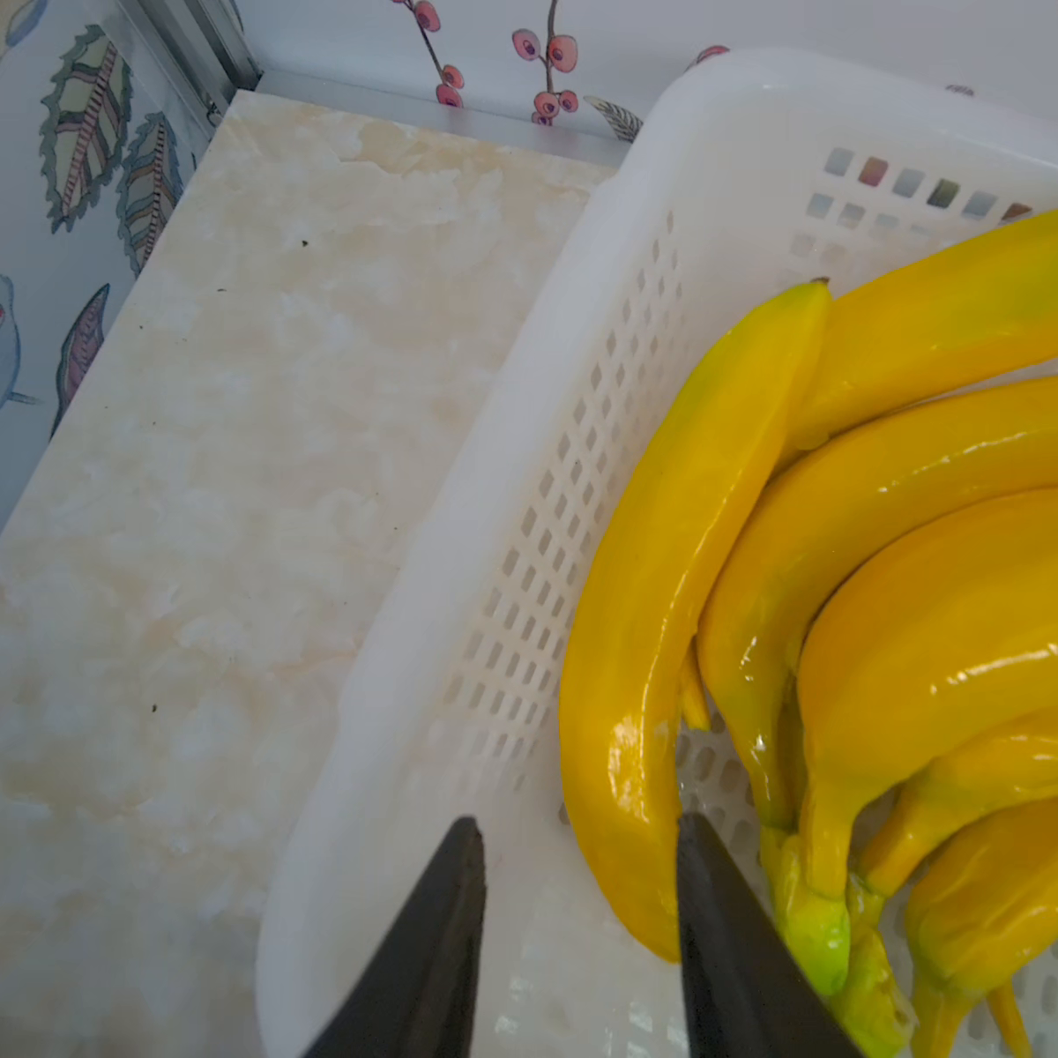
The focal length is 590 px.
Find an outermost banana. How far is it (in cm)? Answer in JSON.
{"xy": [668, 596], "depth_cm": 16.1}
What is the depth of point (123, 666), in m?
0.230
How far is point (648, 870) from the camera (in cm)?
16.9
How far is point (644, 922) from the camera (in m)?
0.172
